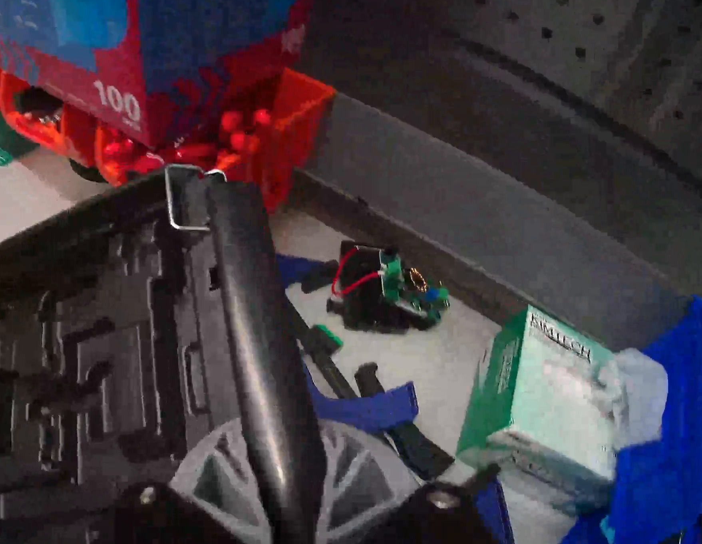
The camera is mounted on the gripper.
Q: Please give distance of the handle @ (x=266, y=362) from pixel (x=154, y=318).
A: I'd say 68 mm.
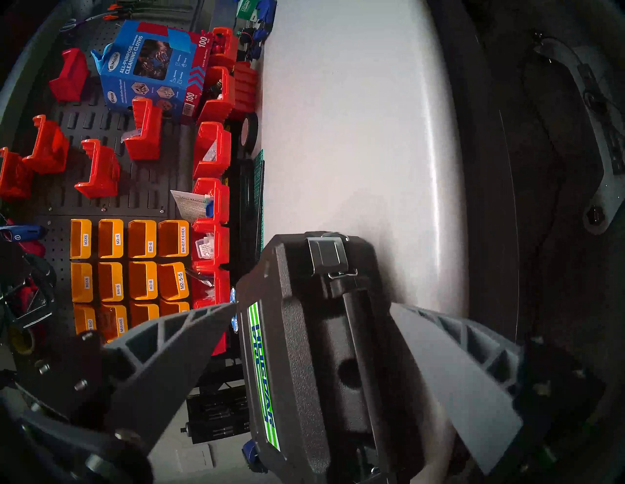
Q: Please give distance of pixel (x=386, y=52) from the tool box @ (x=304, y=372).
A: I'd say 330 mm.
